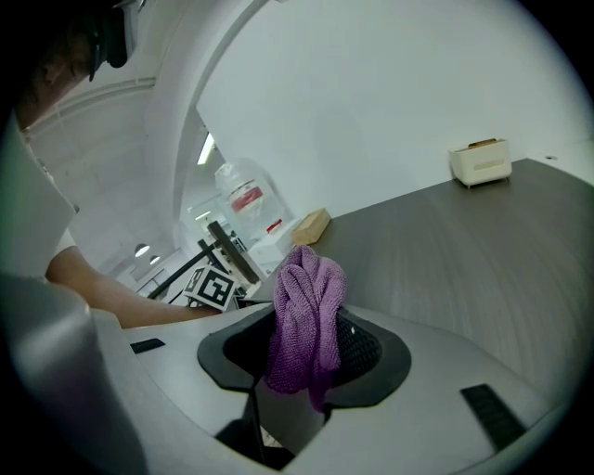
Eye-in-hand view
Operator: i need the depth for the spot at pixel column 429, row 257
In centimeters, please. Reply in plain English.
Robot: The distance between the lens and the spot at pixel column 429, row 257 is 22.4 cm.
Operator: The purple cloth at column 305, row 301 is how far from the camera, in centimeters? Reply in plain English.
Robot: The depth of the purple cloth at column 305, row 301 is 8.4 cm.
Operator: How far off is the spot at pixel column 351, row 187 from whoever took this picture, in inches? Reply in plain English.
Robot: From where the picture was taken, the spot at pixel column 351, row 187 is about 24.9 in away.
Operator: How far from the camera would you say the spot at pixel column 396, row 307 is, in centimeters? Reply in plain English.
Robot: The z-distance from the camera to the spot at pixel column 396, row 307 is 19.2 cm.
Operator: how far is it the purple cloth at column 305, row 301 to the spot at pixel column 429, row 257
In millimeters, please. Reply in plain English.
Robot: The direct distance between the purple cloth at column 305, row 301 and the spot at pixel column 429, row 257 works out to 293 mm.
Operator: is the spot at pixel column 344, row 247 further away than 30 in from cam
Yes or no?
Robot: no
